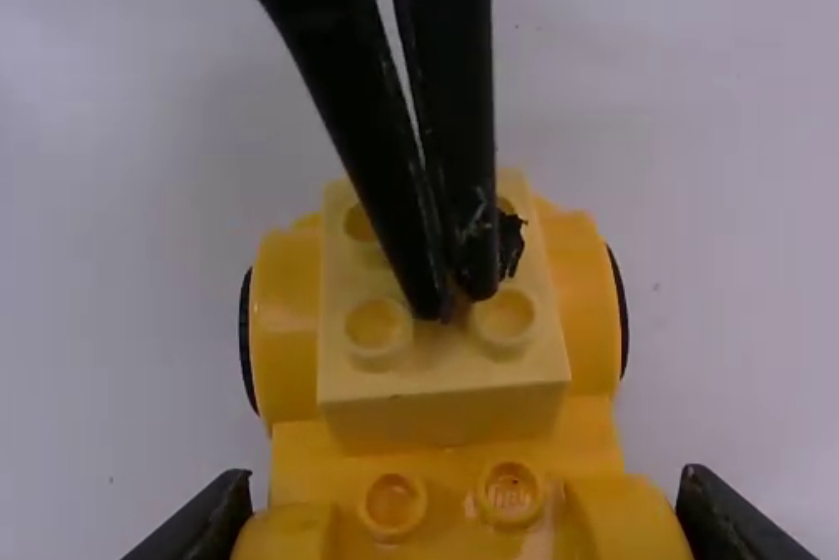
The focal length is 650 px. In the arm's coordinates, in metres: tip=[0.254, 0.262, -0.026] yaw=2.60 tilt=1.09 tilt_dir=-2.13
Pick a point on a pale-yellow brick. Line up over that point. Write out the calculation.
Pale-yellow brick: pixel (441, 416)
Where the gripper would land: (472, 507)
Gap right in the picture ≈ -0.004 m
Gap up in the picture ≈ 0.007 m
Picture right, in the arm's axes = (cos(yaw), sin(yaw)) = (cos(2.60), sin(2.60)) = (-0.857, 0.516)
Picture up, in the arm's axes = (-sin(yaw), cos(yaw)) = (-0.516, -0.857)
Move = gap right · picture right + gap up · picture up = -0.004 · (-0.857, 0.516) + 0.007 · (-0.516, -0.857) = (0.000, -0.008) m
New position = tip + move = (0.254, 0.262) + (0.000, -0.008) = (0.254, 0.254) m
Distance to move = √(0.000² + (-0.008)²) = 0.008 m
Lined up to begin with (within 0.02 m)? 0.008 < 0.02, so yes
